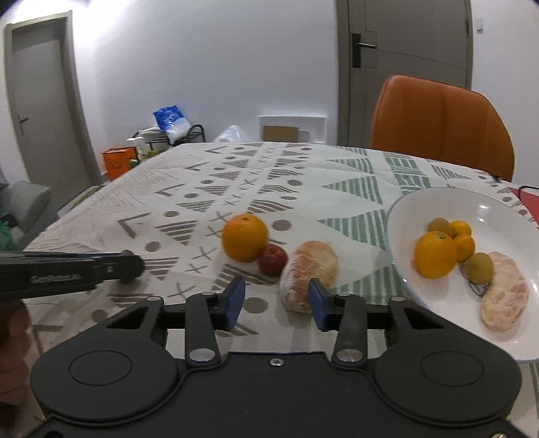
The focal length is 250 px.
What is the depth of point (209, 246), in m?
0.234
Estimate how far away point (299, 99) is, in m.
1.506
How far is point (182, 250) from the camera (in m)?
0.231
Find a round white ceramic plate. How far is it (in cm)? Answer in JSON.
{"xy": [410, 209], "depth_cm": 21.1}
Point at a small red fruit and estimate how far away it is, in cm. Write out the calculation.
Position in the image: (272, 260)
Edge pixels: (265, 274), (279, 247)
Size in the image = sqrt((279 - 265)^2 + (274 - 247)^2) = 30 px
Actual size ≈ 2.4 cm
Depth = focal length * actual size / size in the image = 250 * 2.4 / 30 = 20.0 cm
